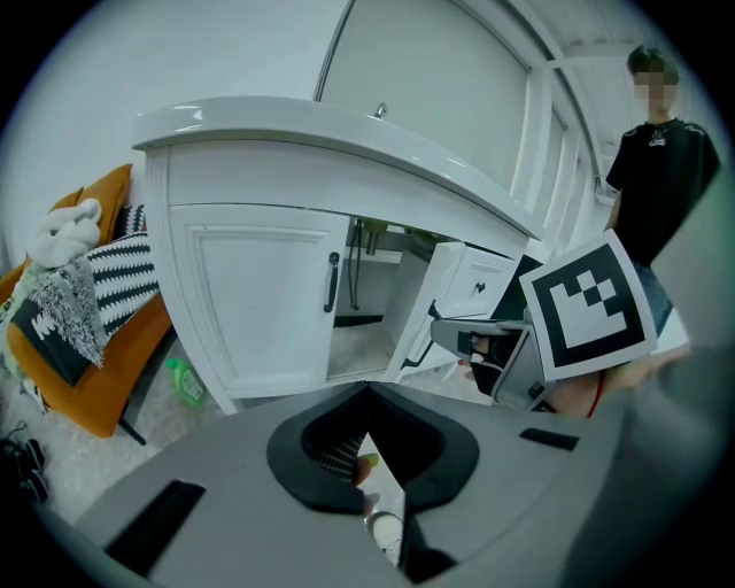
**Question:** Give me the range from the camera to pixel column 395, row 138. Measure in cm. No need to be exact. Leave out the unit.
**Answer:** 19

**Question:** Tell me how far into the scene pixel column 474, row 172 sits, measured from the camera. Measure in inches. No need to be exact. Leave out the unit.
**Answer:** 10

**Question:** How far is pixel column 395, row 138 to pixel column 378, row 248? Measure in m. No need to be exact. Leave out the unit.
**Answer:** 0.60

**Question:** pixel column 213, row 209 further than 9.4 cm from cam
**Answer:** Yes.

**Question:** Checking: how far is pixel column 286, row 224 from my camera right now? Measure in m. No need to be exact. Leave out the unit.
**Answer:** 0.24

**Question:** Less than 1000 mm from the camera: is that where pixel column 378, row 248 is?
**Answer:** Yes.

